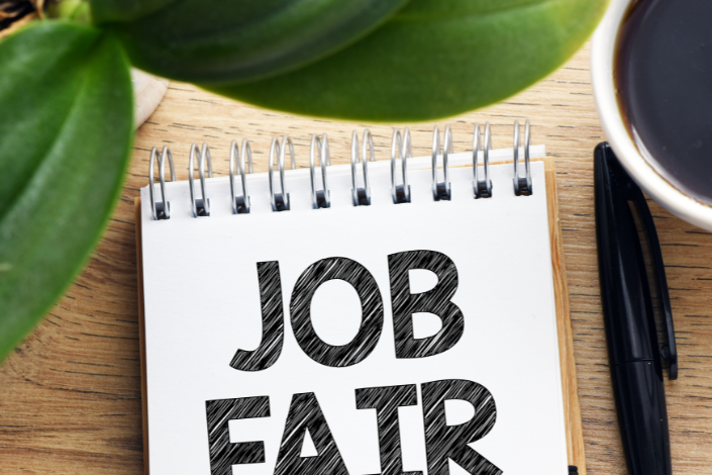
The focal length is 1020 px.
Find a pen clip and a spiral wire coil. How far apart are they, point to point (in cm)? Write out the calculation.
Pen clip: at (654, 258), depth ≈ 30.8 cm
Spiral wire coil: at (354, 164), depth ≈ 30.7 cm
Difference in the image plane ≈ 9.5 cm
Depth difference = 30.8 - 30.7 = 0.1 cm
Total distance = sqrt(difference in the image plane^2 + depth difference^2) = sqrt(9.5^2 + 0.1^2) = 9.5 cm
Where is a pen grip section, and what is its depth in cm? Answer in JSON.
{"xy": [647, 461], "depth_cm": 30.0}
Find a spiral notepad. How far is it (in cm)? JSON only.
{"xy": [353, 368], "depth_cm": 30.7}
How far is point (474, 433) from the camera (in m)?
0.303
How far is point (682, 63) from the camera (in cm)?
27.7
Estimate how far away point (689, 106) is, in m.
0.277
